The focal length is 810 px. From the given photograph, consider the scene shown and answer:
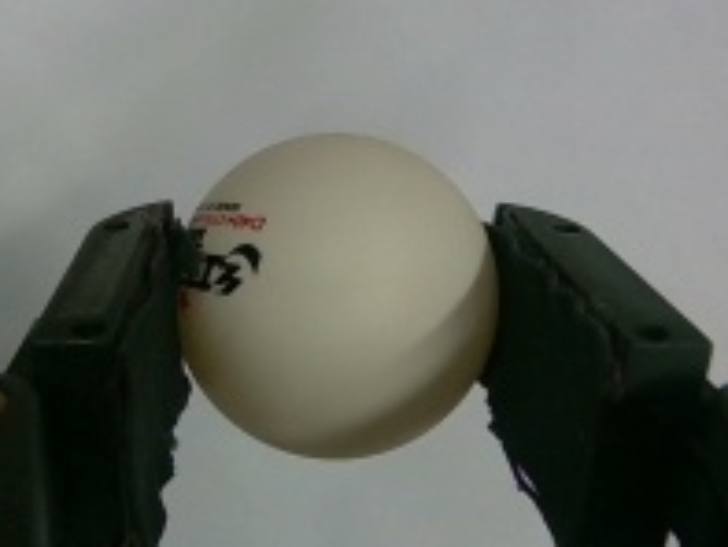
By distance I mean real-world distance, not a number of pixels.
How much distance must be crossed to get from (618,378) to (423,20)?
0.208 metres

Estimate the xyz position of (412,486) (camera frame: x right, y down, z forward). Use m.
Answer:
(0.013, 0.062, 0.240)

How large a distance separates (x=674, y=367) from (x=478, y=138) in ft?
0.627

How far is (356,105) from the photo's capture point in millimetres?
255

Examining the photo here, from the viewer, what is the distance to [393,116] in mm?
256

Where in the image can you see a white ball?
(338, 293)

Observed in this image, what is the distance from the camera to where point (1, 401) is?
0.067 metres

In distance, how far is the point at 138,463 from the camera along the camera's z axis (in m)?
0.078

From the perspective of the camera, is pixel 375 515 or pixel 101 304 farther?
pixel 375 515

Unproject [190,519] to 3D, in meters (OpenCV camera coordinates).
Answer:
(-0.051, 0.071, 0.229)

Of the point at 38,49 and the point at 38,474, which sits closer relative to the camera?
the point at 38,474

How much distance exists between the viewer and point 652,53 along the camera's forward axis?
0.271 metres

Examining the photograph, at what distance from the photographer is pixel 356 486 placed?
23.8 centimetres

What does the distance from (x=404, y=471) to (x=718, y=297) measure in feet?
0.364

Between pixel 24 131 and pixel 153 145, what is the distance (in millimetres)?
41

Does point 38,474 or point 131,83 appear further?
point 131,83

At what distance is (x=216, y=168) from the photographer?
24.6cm

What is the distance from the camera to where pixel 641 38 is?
271mm
